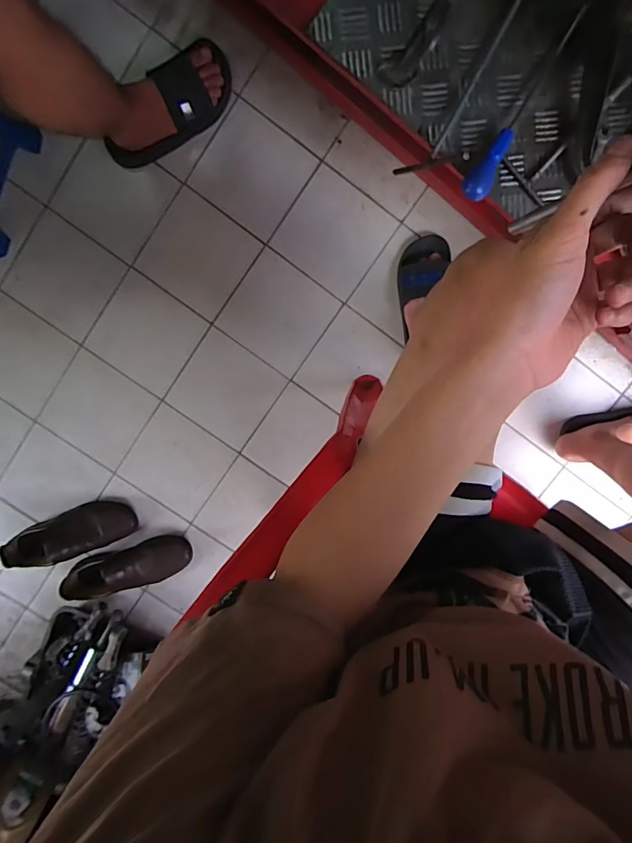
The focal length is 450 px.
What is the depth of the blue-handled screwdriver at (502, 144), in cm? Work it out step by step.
Edges: (586, 3), (468, 200)
True size across the view ≈ 29.6 cm
Apparent size = √((586 − 468)² + (200 − 3)²) = 230 px
Distance from the camera = focal length × true size ÷ apparent size = 450 × 29.6 ÷ 230 = 57.9 cm
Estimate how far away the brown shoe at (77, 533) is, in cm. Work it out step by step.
Edges: (0, 560), (134, 510)
True size across the view ≈ 31.3 cm
Apparent size = √((134 − 0)² + (560 − 510)²) = 143 px
Distance from the camera = focal length × true size ÷ apparent size = 450 × 31.3 ÷ 143 = 98.5 cm
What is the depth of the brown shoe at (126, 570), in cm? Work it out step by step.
Edges: (59, 589), (192, 549)
True size across the view ≈ 30.8 cm
Apparent size = √((192 − 59)² + (589 − 549)²) = 139 px
Distance from the camera = focal length × true size ÷ apparent size = 450 × 30.8 ÷ 139 = 99.7 cm
